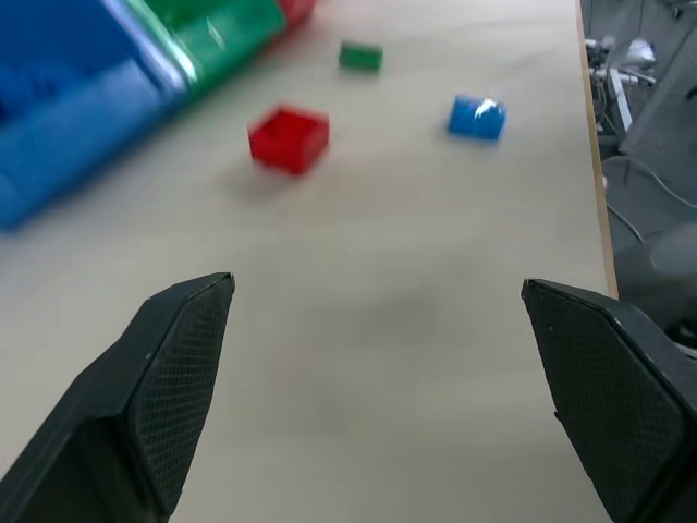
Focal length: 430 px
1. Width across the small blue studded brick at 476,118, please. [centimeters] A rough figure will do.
3 cm
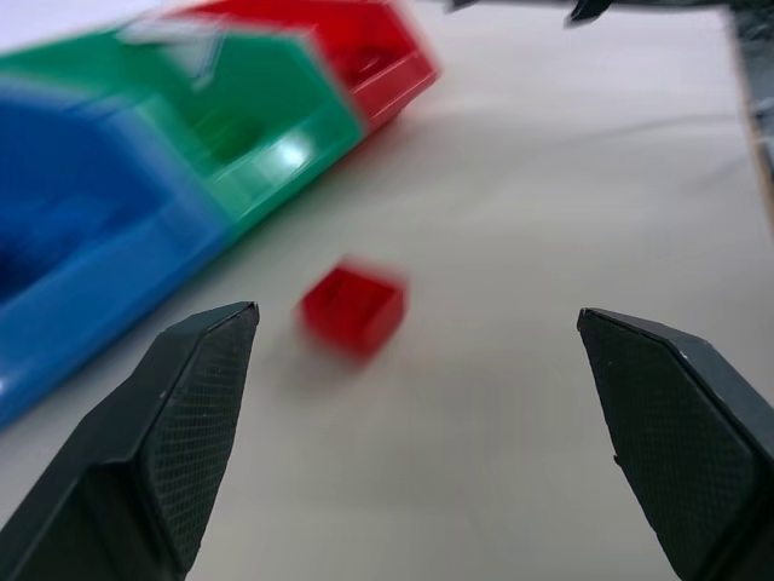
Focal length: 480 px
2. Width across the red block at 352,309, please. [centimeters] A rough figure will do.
3 cm
